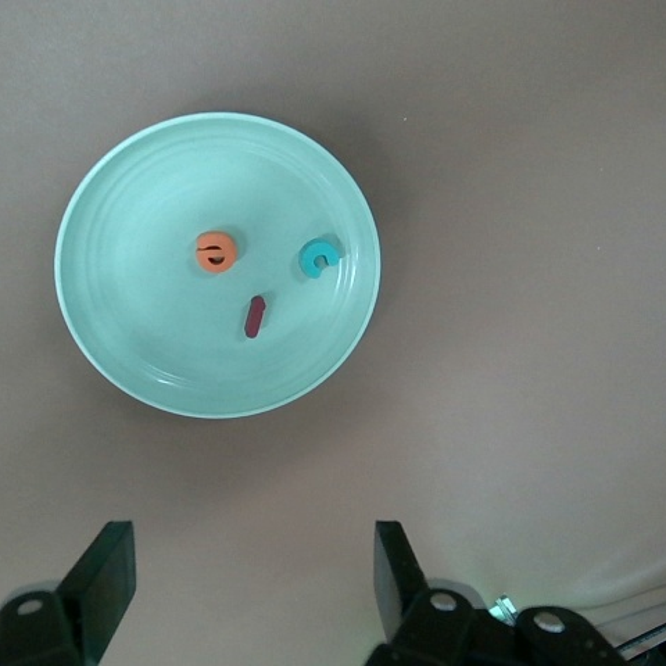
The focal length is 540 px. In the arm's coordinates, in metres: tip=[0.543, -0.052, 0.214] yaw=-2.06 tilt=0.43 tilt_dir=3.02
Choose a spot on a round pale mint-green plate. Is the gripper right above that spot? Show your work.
Round pale mint-green plate: pixel (156, 319)
Going straight down, the gripper lands at: (216, 280)
Gap right in the image ≈ -0.043 m
Gap up in the image ≈ -0.024 m
Image right, in the arm's axes = (cos(yaw), sin(yaw)) = (cos(-2.06), sin(-2.06)) = (-0.470, -0.883)
Image up, in the arm's axes = (-sin(yaw), cos(yaw)) = (0.883, -0.470)
Move = gap right * image right + gap up * image up = -0.043 * (-0.470, -0.883) + (-0.024) * (0.883, -0.470) = (-0.001, 0.049) m
Goal = tip + move = (0.543, -0.052) + (-0.001, 0.049) = (0.542, -0.003) m
Distance to move = sqrt((-0.001)^2 + 0.049^2) = 0.049 m
Lined up (within 0.02 m)? 0.049 >= 0.02, so no
